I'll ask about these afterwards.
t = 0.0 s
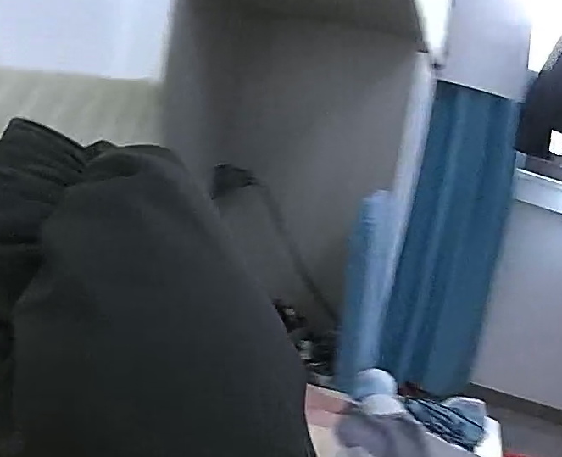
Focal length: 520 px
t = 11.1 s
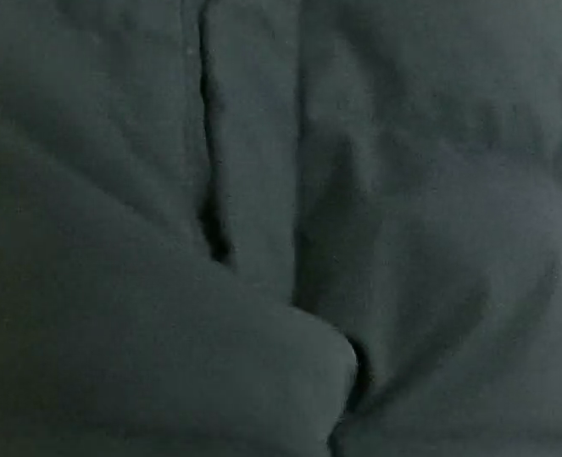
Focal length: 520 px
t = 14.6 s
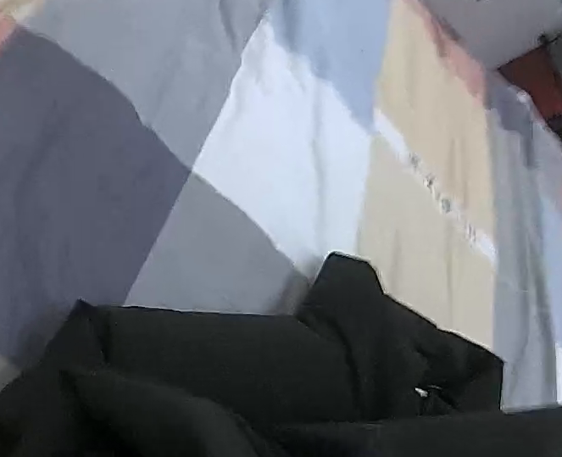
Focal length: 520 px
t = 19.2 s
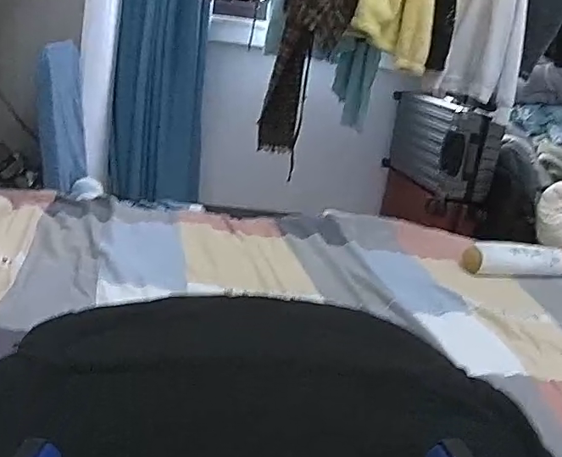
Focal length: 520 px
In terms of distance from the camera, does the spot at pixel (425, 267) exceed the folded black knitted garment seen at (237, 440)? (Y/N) Y
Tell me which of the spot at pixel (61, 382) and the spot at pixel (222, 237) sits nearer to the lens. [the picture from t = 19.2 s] Looks like the spot at pixel (61, 382).
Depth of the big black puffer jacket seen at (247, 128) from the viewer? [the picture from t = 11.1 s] About 0.4 feet from the camera.
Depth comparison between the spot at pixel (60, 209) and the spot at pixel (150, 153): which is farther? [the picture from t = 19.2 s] The spot at pixel (150, 153) is the farther one.
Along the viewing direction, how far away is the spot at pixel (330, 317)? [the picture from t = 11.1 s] That's 0.4 feet.
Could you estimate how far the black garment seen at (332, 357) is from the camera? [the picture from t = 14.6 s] About 1.0 feet.
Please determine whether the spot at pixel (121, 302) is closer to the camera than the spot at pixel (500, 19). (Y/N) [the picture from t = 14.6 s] Y
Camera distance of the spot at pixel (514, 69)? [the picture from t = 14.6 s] The camera is 6.8 feet from the spot at pixel (514, 69).
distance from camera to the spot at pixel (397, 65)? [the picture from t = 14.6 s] Its depth is about 1.9 feet.
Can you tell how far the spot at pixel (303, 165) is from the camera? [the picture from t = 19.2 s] Estimated at 8.6 feet.
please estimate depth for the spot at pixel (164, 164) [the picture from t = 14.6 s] The depth is 1.1 feet.
